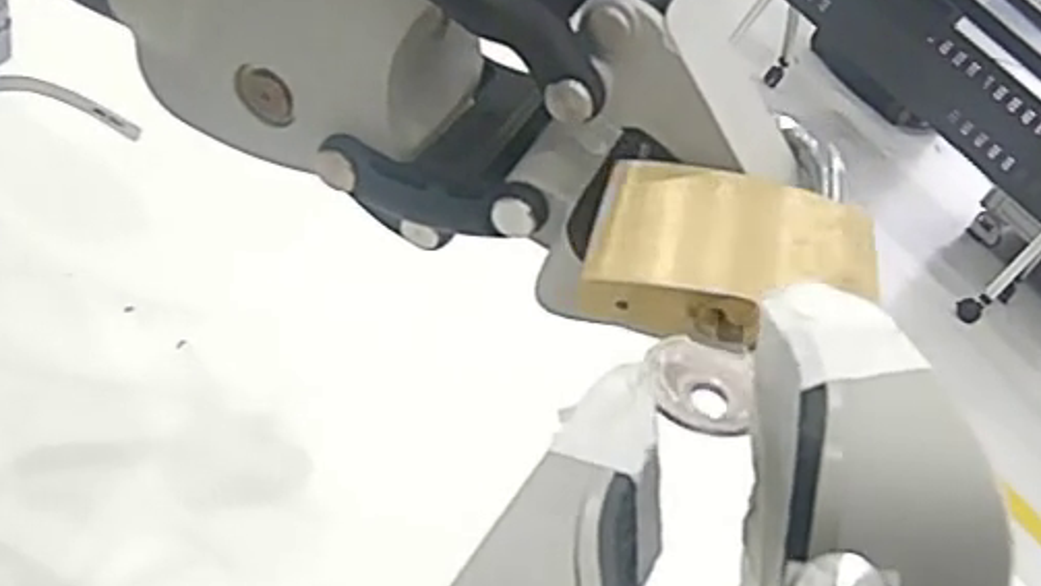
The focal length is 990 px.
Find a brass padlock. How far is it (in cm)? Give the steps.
Location: (686, 253)
Edge pixels: (721, 343), (745, 175)
Size in the image = sqrt((745 - 721)**2 + (343 - 175)**2) = 170 px
Real size ~ 2.8 cm
Depth = focal length * real size / size in the image = 990 * 2.8 / 170 = 16.3 cm
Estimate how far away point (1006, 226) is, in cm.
337.6
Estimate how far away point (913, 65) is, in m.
2.95
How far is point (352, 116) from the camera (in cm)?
17.2
